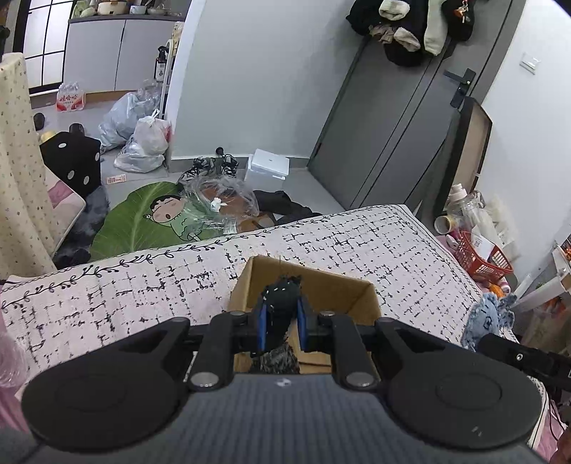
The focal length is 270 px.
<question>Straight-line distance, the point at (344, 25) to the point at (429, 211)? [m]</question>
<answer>around 1.091 metres</answer>
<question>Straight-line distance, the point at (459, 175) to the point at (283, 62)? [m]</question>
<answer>around 0.964 metres</answer>
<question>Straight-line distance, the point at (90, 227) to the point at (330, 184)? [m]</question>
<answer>around 1.344 metres</answer>
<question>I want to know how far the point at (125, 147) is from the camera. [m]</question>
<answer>around 1.115 metres</answer>
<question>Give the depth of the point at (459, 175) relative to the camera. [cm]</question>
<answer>around 75.3 centimetres</answer>
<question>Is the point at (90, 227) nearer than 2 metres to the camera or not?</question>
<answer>yes</answer>
